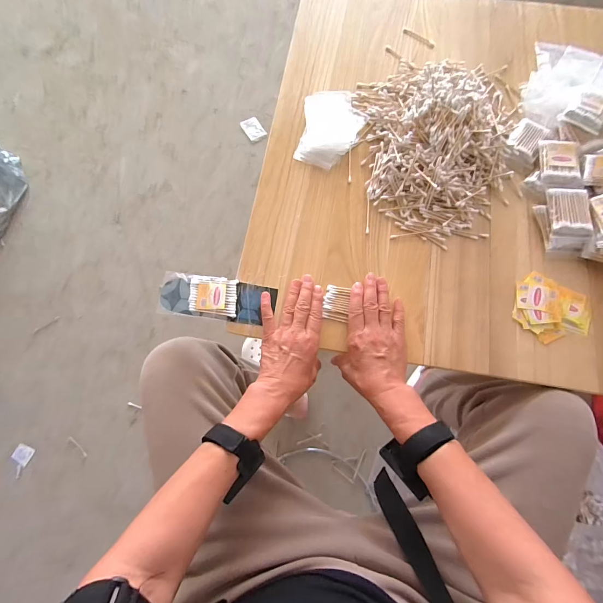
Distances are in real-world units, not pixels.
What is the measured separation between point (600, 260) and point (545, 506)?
1.154 feet

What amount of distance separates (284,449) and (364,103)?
85.2cm

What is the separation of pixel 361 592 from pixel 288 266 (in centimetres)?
39.7

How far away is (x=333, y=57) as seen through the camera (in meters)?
0.619

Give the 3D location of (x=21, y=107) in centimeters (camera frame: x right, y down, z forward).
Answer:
(-103.8, -71.7, 118.8)

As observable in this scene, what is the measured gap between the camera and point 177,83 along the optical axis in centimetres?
123.0

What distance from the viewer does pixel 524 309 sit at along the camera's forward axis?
47.7 centimetres

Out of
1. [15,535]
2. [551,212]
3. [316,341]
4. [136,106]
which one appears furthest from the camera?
[136,106]

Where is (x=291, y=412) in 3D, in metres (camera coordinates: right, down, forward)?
(-0.025, 0.291, 0.844)

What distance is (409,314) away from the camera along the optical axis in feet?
1.579

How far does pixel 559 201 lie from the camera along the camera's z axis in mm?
497

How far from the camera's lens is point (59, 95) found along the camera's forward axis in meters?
1.198

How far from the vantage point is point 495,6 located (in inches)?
25.63

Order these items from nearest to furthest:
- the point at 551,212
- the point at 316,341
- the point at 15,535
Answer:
1. the point at 316,341
2. the point at 551,212
3. the point at 15,535

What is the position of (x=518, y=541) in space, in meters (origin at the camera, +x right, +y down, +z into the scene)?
(0.180, 0.200, 0.267)

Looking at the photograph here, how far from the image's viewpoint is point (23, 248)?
1.033 m

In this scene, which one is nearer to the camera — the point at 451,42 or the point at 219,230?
the point at 451,42

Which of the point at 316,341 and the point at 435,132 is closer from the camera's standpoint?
the point at 316,341

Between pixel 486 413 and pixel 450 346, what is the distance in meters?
0.122

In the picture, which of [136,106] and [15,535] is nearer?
[15,535]

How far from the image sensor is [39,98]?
119.4 centimetres

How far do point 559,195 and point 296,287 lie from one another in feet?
1.430

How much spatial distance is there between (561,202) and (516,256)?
0.341 ft
